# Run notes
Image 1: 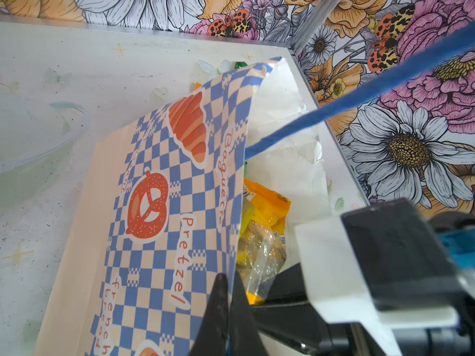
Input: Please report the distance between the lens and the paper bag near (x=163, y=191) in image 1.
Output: Depth: 0.159 meters.
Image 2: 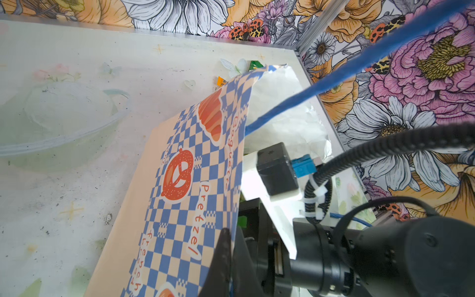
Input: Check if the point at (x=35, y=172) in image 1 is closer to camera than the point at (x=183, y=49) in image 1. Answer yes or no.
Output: Yes.
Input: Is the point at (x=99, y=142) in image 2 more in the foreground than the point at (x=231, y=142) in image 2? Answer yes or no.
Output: No.
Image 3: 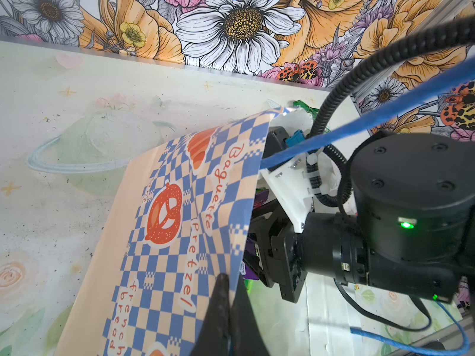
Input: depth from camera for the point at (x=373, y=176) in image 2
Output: Close to 0.633 meters.
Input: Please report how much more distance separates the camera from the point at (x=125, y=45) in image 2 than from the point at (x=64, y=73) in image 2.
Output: My estimate is 0.082 meters.
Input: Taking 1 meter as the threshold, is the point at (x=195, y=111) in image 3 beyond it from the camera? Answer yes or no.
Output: No.
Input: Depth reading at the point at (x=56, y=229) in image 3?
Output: Maybe 0.321 meters.
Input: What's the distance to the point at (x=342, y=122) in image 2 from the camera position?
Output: 0.703 meters or so.
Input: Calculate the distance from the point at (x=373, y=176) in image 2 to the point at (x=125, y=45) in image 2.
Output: Somewhere around 0.928 meters.
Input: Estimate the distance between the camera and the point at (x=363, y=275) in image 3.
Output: Estimated at 0.174 meters.
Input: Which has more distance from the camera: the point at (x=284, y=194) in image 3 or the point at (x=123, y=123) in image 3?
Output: the point at (x=123, y=123) in image 3
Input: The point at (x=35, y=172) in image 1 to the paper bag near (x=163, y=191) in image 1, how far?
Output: Estimated: 0.316 meters.
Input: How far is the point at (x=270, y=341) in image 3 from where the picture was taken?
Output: I'd say 0.365 meters.
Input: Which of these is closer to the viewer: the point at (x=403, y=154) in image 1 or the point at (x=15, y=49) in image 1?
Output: The point at (x=15, y=49) in image 1.
